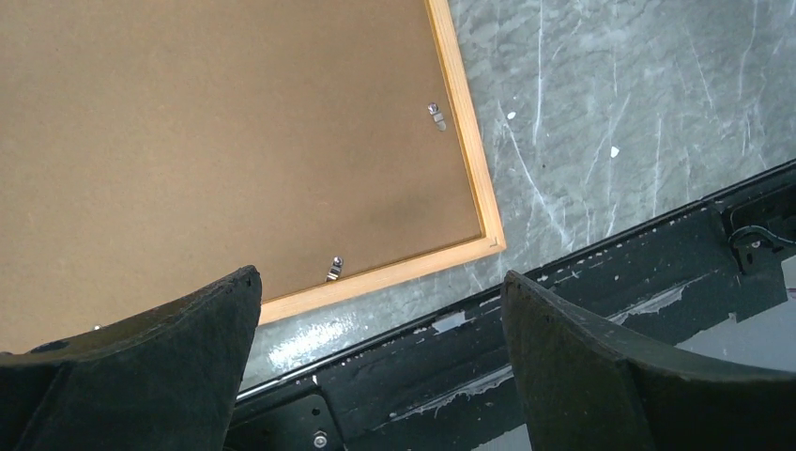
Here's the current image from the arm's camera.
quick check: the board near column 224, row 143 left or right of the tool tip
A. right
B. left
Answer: B
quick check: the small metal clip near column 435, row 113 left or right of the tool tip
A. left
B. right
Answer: B
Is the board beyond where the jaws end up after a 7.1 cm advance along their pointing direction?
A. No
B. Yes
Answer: B
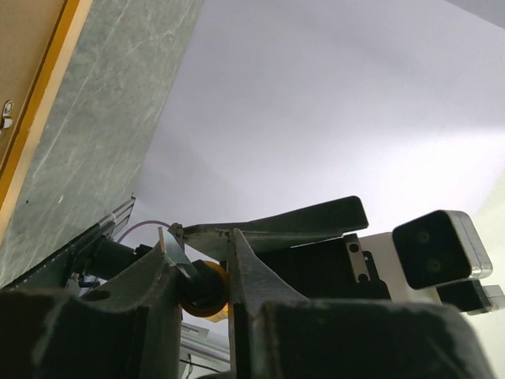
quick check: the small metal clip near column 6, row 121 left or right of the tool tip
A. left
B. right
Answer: A
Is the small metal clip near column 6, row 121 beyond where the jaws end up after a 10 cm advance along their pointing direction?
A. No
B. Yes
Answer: A
